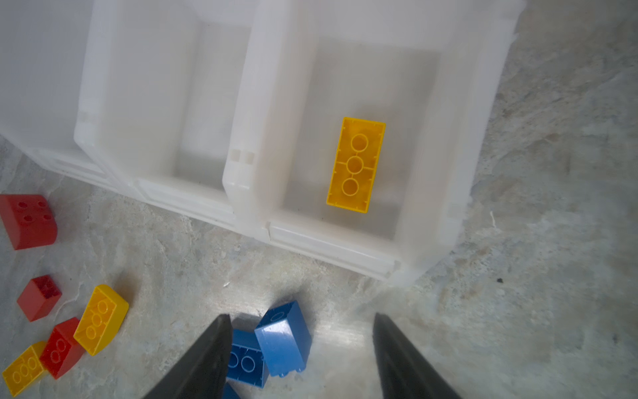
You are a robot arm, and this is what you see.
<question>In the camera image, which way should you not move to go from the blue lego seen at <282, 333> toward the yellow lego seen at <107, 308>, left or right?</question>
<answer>right</answer>
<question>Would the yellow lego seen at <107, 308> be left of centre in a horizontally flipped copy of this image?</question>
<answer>no</answer>
